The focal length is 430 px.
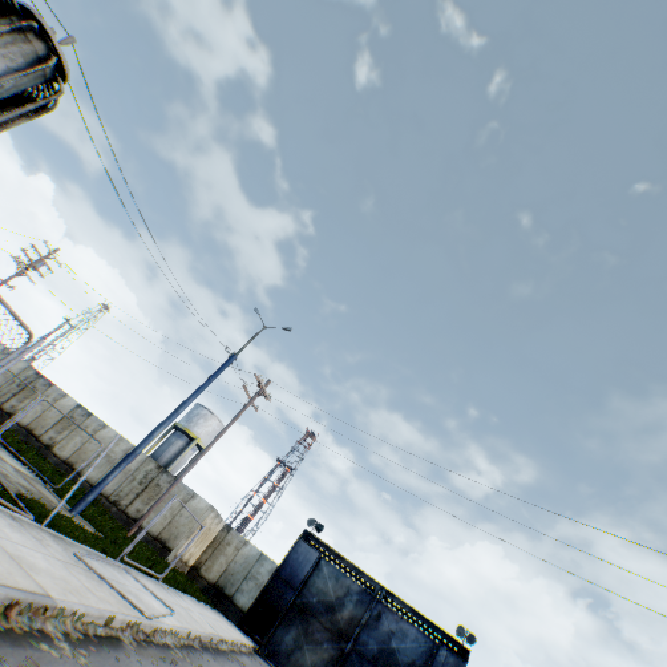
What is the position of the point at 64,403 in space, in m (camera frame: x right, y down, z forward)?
(-16.61, 4.42, 26.71)

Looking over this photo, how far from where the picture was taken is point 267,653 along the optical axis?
21.6 meters

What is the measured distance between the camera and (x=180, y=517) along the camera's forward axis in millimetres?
22599

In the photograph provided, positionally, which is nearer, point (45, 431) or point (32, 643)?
point (32, 643)

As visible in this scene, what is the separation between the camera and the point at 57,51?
8950 mm

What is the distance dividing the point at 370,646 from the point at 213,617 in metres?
9.58

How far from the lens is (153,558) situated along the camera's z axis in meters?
16.9

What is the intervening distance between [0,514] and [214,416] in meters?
40.1

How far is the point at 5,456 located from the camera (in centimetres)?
1444

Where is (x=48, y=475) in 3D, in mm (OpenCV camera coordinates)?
(-11943, 6014, 17987)

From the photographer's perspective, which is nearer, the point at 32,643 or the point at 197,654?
the point at 32,643

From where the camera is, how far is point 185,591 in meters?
18.4

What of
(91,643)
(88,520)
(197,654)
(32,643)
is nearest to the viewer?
(32,643)

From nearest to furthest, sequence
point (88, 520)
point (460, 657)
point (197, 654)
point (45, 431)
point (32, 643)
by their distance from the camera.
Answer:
point (32, 643) < point (197, 654) < point (88, 520) < point (460, 657) < point (45, 431)

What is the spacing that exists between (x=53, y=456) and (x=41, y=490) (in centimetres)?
1339

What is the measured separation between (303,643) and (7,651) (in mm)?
22670

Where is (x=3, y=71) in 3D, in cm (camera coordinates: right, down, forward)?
(-616, -488, 845)

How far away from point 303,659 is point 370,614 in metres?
4.10

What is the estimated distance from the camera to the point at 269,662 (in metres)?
20.4

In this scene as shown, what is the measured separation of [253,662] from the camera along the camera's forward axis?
15860 millimetres

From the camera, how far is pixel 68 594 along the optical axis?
574 centimetres

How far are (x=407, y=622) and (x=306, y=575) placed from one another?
241 inches

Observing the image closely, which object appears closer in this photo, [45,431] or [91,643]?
[91,643]
